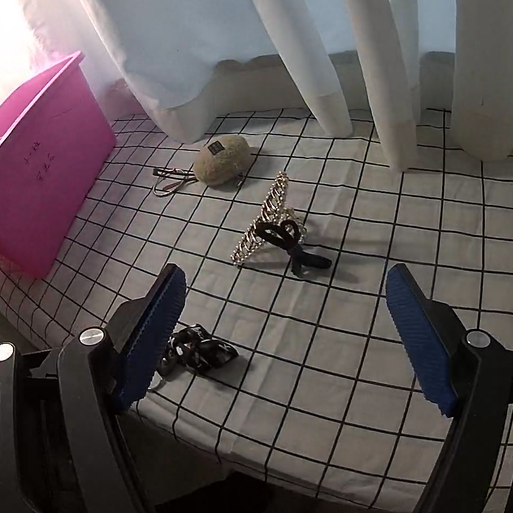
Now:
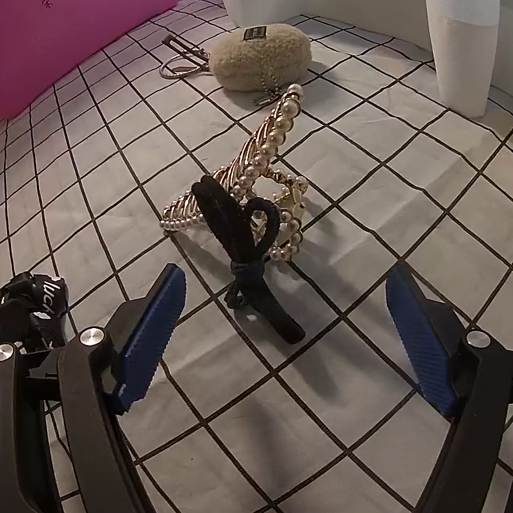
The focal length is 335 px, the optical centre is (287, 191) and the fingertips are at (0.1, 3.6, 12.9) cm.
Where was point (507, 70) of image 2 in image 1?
[351, 97]
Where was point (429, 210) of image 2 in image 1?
[349, 192]
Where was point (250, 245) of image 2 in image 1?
[292, 240]
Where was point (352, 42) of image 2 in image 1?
[261, 124]
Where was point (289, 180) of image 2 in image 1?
[286, 210]
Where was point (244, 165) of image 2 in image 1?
[273, 209]
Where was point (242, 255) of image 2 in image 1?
[289, 245]
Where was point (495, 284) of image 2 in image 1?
[396, 205]
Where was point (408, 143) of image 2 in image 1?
[323, 167]
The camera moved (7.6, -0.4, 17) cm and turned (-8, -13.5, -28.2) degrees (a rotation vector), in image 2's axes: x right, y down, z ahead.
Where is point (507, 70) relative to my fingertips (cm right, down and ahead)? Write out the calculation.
Match in image 1: (351, 97)
Lens distortion: too large to triangulate
Depth ≈ 21.1 cm
Right of the camera ≈ 17.4 cm
Down from the camera ≈ -9.6 cm
From the fingertips = (right, down, depth) - fingertips = (17.4, -9.6, 21.1) - (0.1, 3.6, 12.9) = (17.3, -13.2, 8.2) cm
Would the fingertips close on that exact spot? no
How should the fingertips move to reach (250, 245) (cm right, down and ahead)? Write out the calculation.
Match in image 1: (292, 240)
Lens distortion: small
Corrected for the turn = (292, 240) rotated by (8, 13.5, 28.2) degrees = (356, 211)
Parallax in x = 356 - 250 = 106 px
Pixels from centre = 356 - 287 = 69 px
Depth = (focal length × move right - pixels from centre × move ahead) / parallax = (335 × 7.6 - 69 × 17) / 106 = (2546 - 1173) / 106 = 1373 / 106 = 13.0 cm
Right of the camera = (x - centre x) × depth / focal length = (250 - 287) × 13.0 / 335 = -1.4 cm
Down from the camera = (y - centre y) × depth / focal length = (245 - 191) × 13.0 / 335 = 2.1 cm
From the fingertips = (right, down, depth) - fingertips = (-1.4, 2.1, 13.0) - (0.1, 3.6, 12.9) = (-1.5, -1.5, 0.1) cm
Would the fingertips close on that exact spot? maybe
